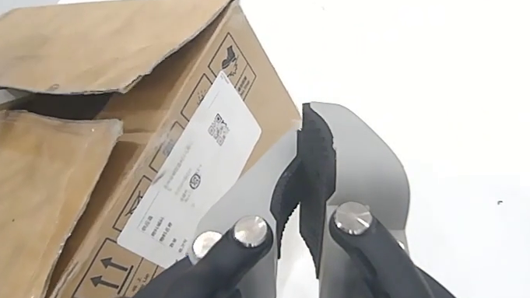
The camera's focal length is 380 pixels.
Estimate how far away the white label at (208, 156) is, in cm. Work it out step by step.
Real size ≈ 12.9 cm
Edge pixels: (146, 259), (243, 100)
Size in pixels = sqrt((243 - 146)^2 + (259 - 100)^2) = 186 px
Depth = focal length * real size / size in pixels = 380 * 12.9 / 186 = 26.4 cm
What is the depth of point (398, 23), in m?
0.426
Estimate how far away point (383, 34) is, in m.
0.425
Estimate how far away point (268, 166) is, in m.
0.112
